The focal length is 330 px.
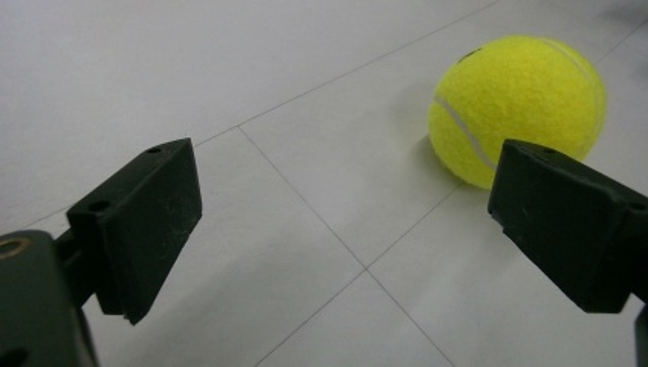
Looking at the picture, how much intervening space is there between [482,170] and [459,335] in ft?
0.213

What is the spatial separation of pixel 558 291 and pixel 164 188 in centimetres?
15.9

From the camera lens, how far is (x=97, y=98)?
159 mm

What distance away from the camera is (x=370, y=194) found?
0.502 ft

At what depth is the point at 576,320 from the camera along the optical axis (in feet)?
0.446

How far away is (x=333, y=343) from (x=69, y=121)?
0.488ft

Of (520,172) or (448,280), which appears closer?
(520,172)

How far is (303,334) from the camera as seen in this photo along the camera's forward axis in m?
0.116

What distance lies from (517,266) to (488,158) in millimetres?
54

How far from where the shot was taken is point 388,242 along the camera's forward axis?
5.55 inches

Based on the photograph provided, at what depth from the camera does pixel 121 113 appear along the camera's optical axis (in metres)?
0.155

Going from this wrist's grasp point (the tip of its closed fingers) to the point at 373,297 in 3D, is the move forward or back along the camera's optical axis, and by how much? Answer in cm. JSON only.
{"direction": "forward", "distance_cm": 2.0}

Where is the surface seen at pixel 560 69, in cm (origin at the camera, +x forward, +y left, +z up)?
(11.7, -8.4, 4.1)

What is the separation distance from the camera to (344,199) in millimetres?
149

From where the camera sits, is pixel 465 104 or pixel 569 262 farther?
pixel 465 104

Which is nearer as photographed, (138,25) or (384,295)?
(384,295)

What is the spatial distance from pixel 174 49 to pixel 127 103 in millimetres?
47

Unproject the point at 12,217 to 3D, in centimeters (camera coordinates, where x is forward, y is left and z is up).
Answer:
(12.1, 11.4, -1.2)

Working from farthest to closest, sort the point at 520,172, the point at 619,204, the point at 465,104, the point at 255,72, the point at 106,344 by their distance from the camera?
1. the point at 255,72
2. the point at 465,104
3. the point at 106,344
4. the point at 520,172
5. the point at 619,204

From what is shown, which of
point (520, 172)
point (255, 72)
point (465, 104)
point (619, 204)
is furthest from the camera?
point (255, 72)

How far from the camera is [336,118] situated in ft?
0.578

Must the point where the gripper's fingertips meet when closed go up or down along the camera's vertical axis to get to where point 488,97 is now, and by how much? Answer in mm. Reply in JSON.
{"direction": "up", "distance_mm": 27}

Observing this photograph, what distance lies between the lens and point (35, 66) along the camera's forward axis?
165 millimetres

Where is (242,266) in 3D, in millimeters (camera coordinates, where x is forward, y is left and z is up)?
(125, 31, -31)

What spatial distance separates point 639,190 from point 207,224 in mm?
229

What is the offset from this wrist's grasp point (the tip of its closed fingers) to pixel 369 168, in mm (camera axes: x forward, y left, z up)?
(53, -17, 3)

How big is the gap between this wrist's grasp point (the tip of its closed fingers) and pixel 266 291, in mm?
53
